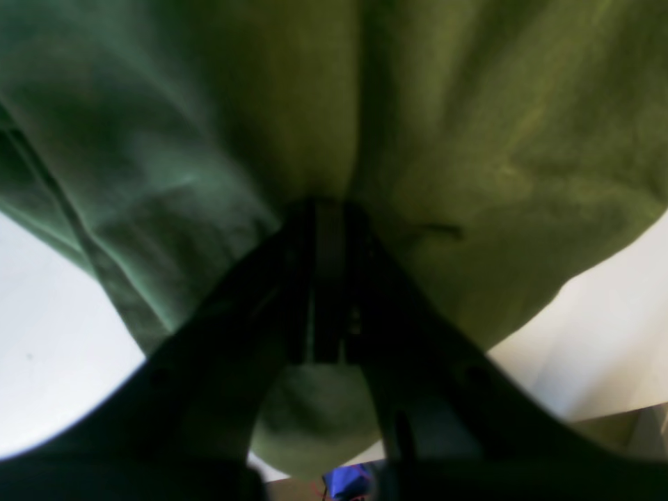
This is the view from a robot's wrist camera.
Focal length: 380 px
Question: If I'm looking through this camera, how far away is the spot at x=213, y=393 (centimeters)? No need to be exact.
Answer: 6

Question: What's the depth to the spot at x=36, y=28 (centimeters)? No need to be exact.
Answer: 8

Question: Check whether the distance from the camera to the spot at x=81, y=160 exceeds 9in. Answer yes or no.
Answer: no

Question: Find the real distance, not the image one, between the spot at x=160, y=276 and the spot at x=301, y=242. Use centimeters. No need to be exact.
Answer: 4

